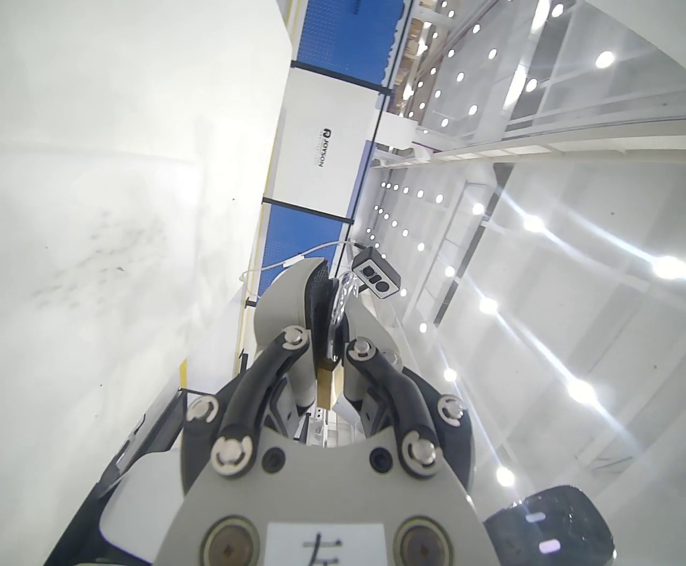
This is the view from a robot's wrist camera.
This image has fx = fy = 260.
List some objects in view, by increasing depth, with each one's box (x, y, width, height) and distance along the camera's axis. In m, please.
- black camera: [352, 247, 49, 52], 0.324 m
- blue partition panel: [297, 0, 107, 85], 2.622 m
- white partition panel: [273, 68, 105, 149], 2.946 m
- blue partition panel: [258, 205, 84, 91], 3.494 m

